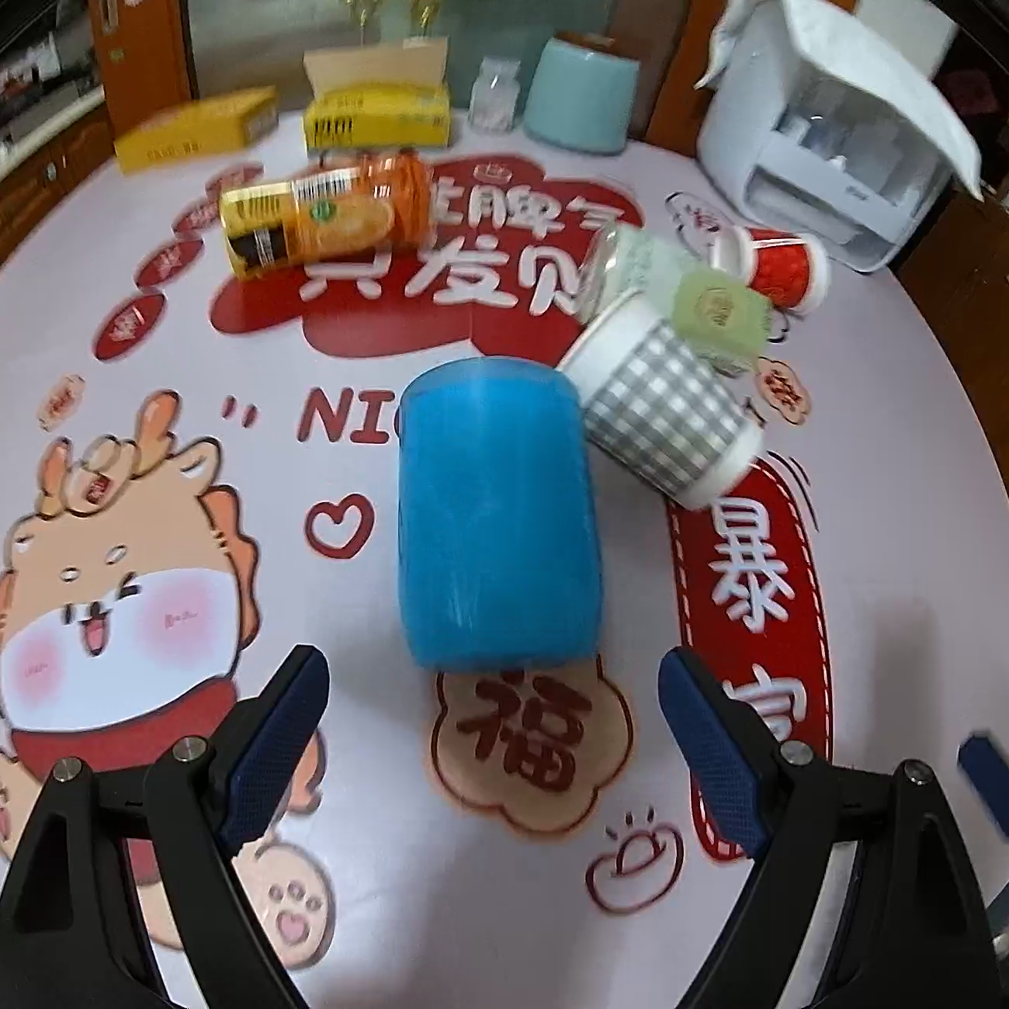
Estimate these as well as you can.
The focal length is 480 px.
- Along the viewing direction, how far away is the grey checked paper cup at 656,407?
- About 17.2 centimetres from the camera.
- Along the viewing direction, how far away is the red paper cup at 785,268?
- About 26.3 centimetres from the camera.
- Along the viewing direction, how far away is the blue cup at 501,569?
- About 14.1 centimetres from the camera.
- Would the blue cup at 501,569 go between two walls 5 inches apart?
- yes
